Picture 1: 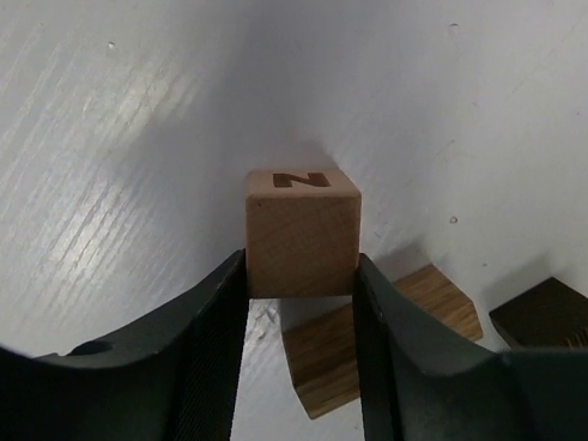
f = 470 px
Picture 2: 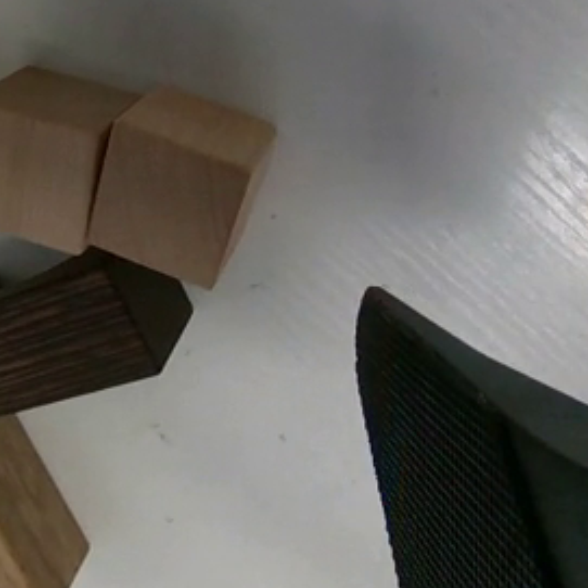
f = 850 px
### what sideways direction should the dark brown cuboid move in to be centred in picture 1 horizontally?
left

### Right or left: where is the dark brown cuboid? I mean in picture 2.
left

